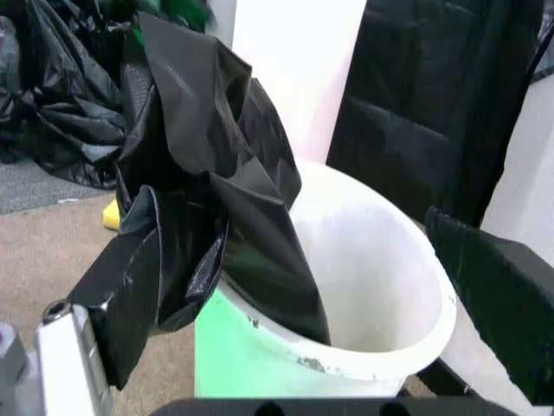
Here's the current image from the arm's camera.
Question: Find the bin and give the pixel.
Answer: (363, 294)

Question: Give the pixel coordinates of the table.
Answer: No table in view, so I can't say.

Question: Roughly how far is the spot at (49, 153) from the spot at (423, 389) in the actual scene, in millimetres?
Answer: roughly 958 millimeters

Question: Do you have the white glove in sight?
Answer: no

